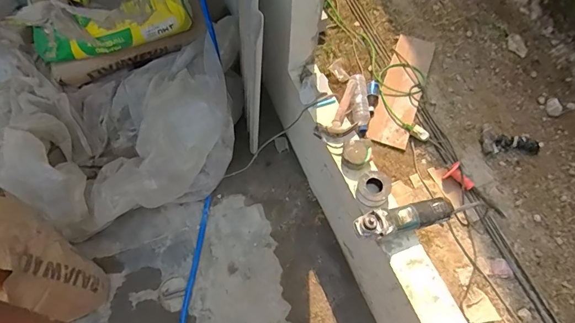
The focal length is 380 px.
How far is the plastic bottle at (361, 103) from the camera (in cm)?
147.4
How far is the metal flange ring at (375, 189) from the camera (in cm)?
98.2
